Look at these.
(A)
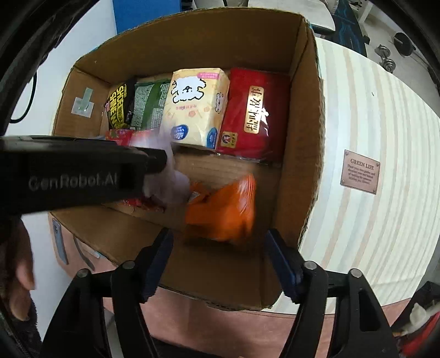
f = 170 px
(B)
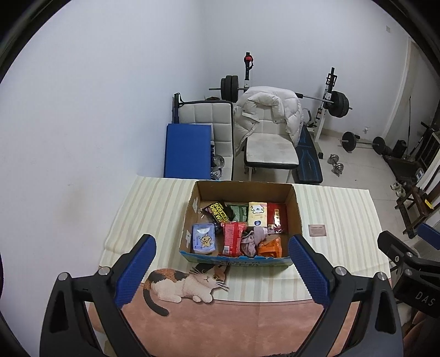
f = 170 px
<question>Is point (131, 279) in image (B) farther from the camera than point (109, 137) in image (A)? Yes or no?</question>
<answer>No</answer>
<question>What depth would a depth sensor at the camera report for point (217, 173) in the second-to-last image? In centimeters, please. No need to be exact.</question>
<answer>20 centimeters</answer>
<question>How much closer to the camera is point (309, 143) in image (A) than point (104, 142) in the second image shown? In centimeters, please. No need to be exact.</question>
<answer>38 centimeters</answer>
